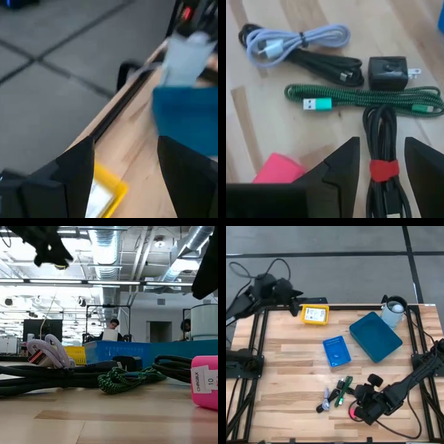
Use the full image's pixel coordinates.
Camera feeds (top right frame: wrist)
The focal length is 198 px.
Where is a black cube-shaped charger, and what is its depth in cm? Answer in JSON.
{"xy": [389, 73], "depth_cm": 20.3}
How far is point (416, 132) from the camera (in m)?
0.218
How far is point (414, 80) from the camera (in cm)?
23.5
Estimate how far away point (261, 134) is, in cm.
20.7
